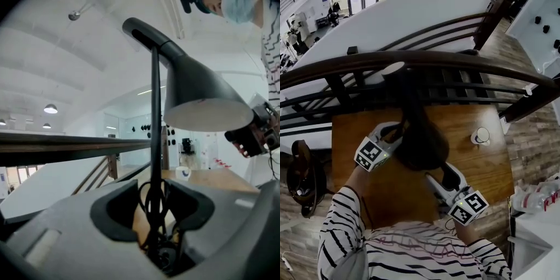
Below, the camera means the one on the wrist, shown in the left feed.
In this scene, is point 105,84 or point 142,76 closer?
point 142,76

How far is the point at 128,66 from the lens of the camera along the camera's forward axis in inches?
81.82

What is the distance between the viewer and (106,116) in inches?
159.47

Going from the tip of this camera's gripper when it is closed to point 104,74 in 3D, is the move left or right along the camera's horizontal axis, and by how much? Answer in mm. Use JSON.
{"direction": "left", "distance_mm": 1518}

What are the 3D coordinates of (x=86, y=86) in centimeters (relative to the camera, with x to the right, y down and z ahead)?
(-288.4, -278.8, 352.7)

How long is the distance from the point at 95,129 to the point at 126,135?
197.0 cm

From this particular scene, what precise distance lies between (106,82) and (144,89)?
1.734 meters

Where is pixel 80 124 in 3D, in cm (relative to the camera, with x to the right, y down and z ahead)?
(-297.3, -76.2, 368.4)

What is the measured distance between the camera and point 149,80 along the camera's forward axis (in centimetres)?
168.4

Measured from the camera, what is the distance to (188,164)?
11.752 ft

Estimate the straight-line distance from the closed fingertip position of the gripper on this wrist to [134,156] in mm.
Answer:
4526

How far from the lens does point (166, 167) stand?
1471mm

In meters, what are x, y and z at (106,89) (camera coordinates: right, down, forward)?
(-1.198, -1.745, 2.536)

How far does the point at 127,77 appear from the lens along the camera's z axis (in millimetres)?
2050

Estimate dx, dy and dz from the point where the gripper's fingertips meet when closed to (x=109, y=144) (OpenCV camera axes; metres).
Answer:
(-0.145, -0.033, 0.218)

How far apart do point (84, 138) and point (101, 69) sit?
414.1cm

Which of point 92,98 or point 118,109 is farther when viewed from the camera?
point 118,109

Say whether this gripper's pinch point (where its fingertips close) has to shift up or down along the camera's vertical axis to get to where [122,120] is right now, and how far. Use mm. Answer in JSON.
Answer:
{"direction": "up", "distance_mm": 1207}

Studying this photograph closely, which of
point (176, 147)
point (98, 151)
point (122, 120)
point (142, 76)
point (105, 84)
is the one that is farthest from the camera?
point (122, 120)

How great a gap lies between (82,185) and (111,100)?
240.3 centimetres

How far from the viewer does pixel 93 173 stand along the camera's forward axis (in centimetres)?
190.4

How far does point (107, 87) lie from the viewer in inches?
99.25

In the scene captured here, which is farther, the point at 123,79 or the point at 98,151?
the point at 123,79

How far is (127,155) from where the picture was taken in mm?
4715

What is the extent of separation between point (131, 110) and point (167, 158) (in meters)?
3.941

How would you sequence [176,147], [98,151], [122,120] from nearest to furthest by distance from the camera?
[98,151] < [176,147] < [122,120]

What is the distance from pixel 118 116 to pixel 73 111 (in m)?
2.881
